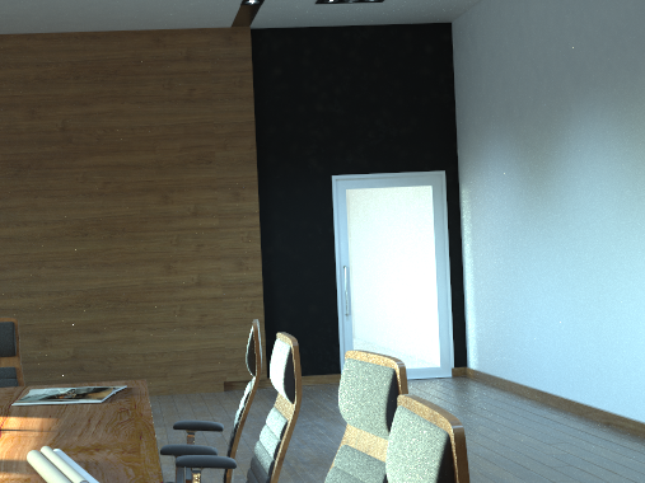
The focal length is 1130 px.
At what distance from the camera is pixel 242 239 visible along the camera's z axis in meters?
11.5

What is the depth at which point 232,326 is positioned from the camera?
11.5 meters

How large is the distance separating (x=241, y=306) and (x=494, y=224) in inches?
104

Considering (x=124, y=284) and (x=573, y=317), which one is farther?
(x=124, y=284)

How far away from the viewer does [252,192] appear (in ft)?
37.8

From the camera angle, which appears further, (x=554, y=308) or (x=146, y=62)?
(x=146, y=62)

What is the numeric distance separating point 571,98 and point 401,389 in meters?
6.65

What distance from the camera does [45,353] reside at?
11.1 meters

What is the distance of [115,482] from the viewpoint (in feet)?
9.81

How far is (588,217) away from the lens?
8.79m

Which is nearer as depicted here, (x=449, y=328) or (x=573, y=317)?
(x=573, y=317)

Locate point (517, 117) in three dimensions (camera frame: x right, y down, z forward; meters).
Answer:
(1.71, -1.10, 10.21)

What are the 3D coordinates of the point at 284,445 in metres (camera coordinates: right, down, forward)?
(-0.12, 0.64, 3.51)

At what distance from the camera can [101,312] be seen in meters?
11.2

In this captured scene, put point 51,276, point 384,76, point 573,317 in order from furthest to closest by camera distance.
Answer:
point 384,76, point 51,276, point 573,317

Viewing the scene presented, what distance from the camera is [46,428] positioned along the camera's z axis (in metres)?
3.99

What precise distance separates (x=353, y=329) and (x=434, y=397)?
162 cm

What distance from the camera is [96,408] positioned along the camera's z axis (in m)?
4.50

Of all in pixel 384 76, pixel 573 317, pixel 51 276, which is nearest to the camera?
pixel 573 317

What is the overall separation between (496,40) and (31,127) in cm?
460

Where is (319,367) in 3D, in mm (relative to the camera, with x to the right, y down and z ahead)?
(-30, 1313, 11708)

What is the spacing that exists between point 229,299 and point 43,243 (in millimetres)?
1962

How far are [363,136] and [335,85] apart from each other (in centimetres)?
60
